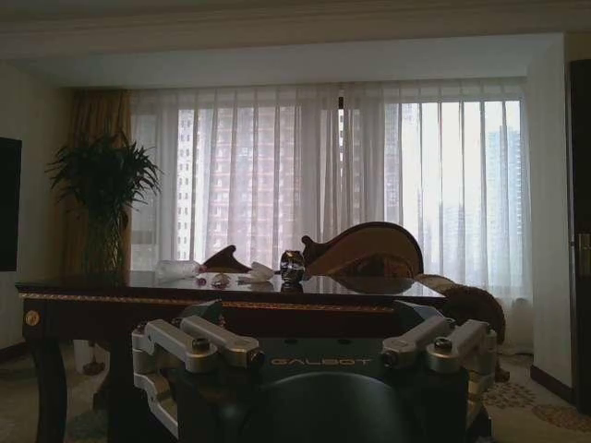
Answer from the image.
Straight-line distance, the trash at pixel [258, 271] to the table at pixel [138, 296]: 1.2 ft.
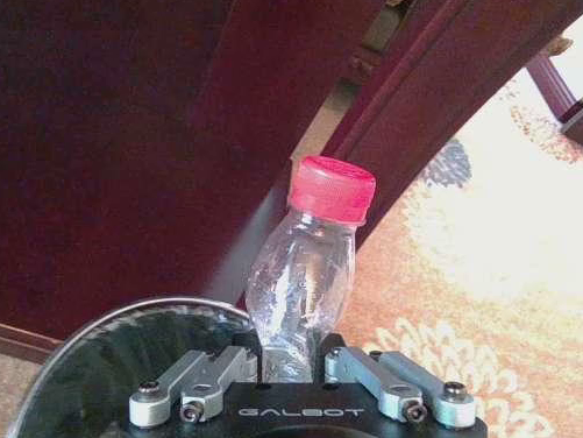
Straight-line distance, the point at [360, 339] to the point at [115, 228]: 1.4 ft.
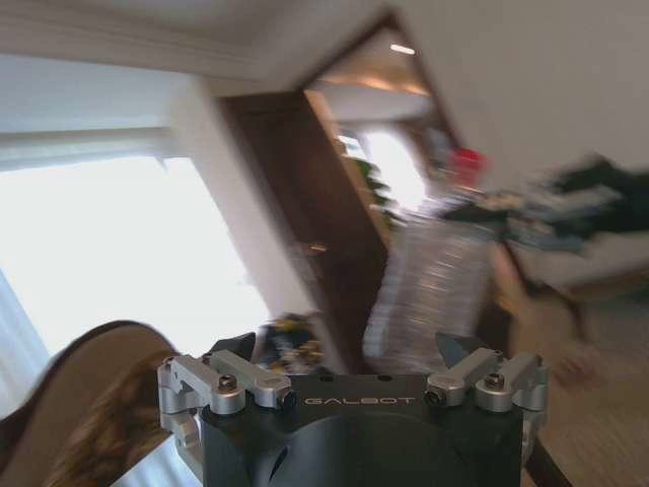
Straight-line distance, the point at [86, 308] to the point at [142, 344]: 2.5 ft.
